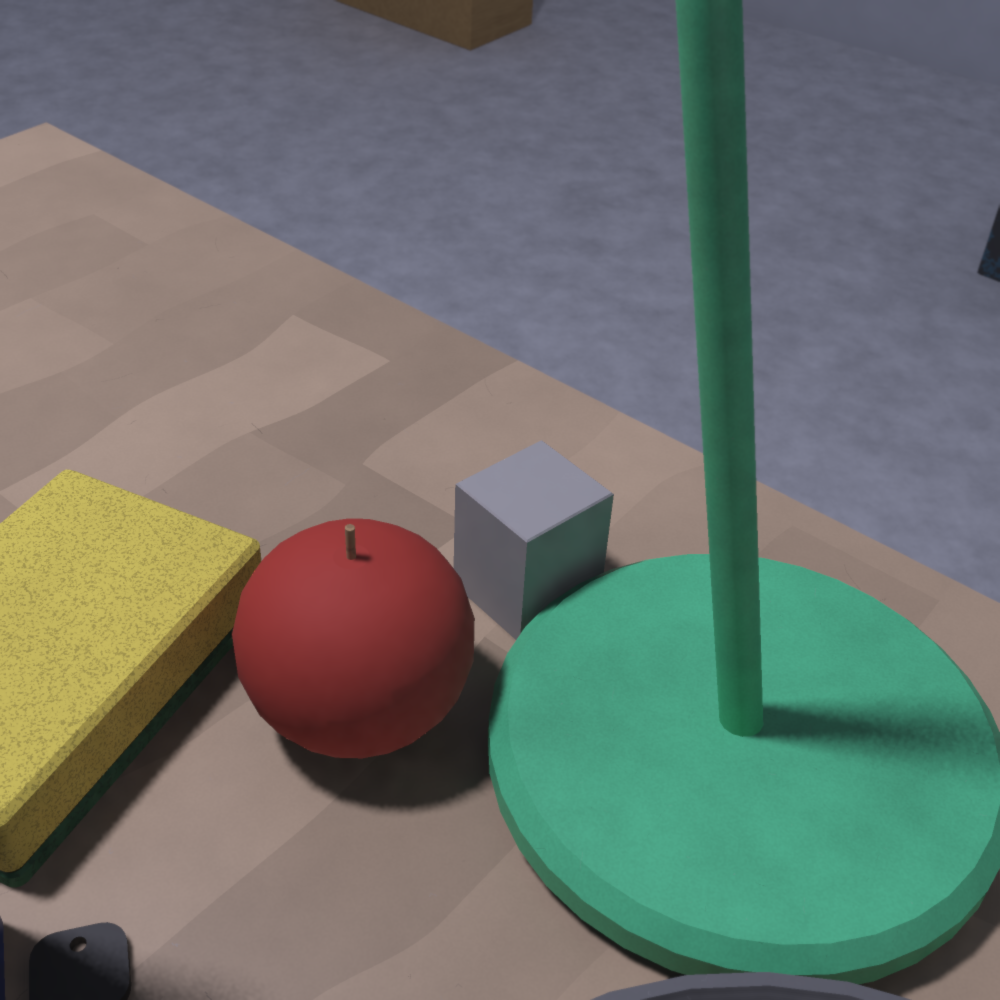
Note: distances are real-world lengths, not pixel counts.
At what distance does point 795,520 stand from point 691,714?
0.11 meters

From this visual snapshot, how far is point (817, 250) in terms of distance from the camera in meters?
2.23

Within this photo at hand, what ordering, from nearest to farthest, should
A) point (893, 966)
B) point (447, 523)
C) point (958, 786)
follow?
point (893, 966) → point (958, 786) → point (447, 523)

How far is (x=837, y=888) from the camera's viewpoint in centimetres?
31.0

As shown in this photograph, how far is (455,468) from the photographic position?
1.483ft

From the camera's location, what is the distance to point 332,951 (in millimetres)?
312

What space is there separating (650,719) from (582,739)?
20 millimetres

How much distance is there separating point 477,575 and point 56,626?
0.403 feet

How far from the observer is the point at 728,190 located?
24.5 cm

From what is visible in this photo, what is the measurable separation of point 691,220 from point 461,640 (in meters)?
0.13

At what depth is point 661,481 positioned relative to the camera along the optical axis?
451 mm

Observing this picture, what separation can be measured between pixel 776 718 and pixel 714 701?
0.02 meters

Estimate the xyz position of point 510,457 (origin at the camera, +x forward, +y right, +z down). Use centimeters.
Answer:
(39.0, 0.3, -1.3)

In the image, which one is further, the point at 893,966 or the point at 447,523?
the point at 447,523

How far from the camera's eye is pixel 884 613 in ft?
1.25

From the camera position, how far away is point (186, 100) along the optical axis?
258.7 cm

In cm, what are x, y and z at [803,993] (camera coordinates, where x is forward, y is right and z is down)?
(26.3, 6.3, 10.2)

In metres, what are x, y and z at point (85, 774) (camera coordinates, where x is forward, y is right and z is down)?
(0.331, -0.107, 0.071)

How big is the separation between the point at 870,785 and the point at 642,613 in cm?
8.1

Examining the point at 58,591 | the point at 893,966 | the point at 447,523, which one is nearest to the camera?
the point at 893,966

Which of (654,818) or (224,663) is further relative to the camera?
(224,663)

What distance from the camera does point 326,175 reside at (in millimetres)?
2369
